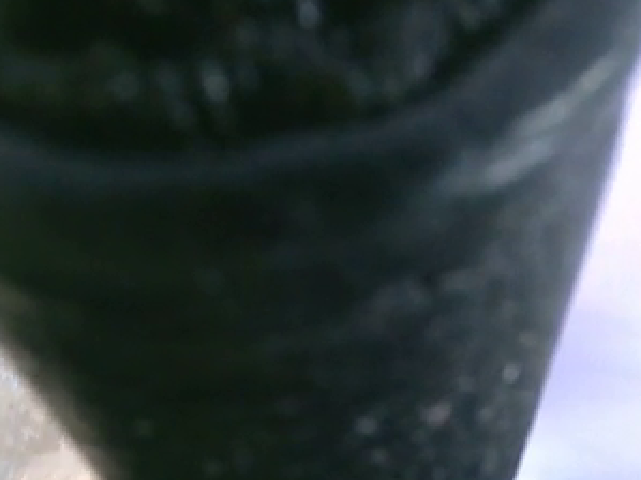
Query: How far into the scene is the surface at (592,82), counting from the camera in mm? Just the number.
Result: 39
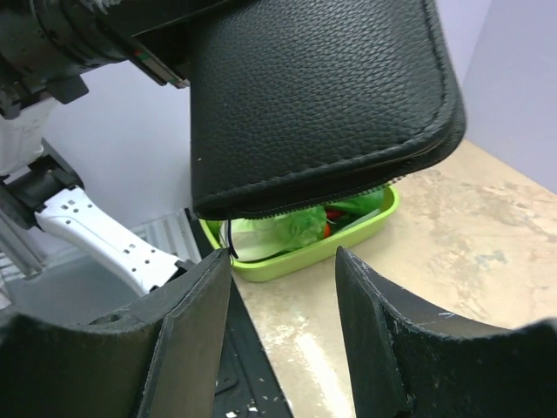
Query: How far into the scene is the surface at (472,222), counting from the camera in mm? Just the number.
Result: 686
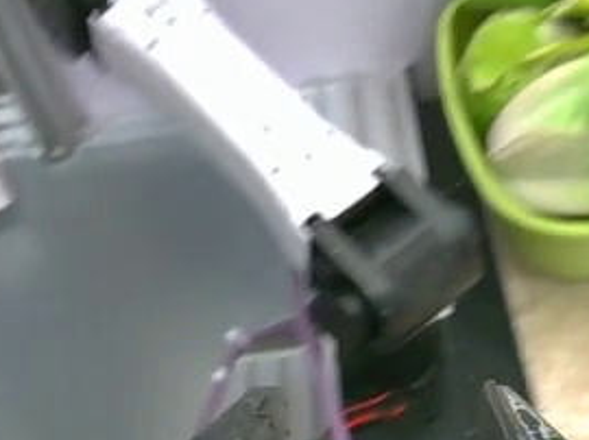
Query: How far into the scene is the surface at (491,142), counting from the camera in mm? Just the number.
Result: 545
